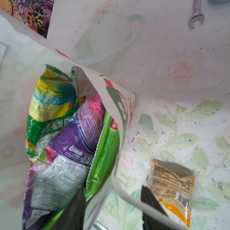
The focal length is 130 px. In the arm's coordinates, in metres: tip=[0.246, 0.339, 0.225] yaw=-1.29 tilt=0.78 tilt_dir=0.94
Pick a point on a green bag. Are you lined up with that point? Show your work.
Green bag: at (105, 145)
Where the gripper would land if it went straight down: (164, 156)
Gap right in the image ≈ -0.020 m
Gap up in the image ≈ 0.031 m
Image right, in the arm's axes = (cos(yaw), sin(yaw)) = (cos(-1.29), sin(-1.29)) = (0.277, -0.961)
Image up, in the arm's axes = (-sin(yaw), cos(yaw)) = (0.961, 0.277)
Move = gap right × image right + gap up × image up = -0.020 × (0.277, -0.961) + 0.031 × (0.961, 0.277) = (0.024, 0.028) m
Target = tip + move = (0.246, 0.339) + (0.024, 0.028) = (0.270, 0.367) m
Distance to move = √(0.024² + 0.028²) = 0.037 m
Lined up (within 0.02 m)? 0.037 ≥ 0.02, so no
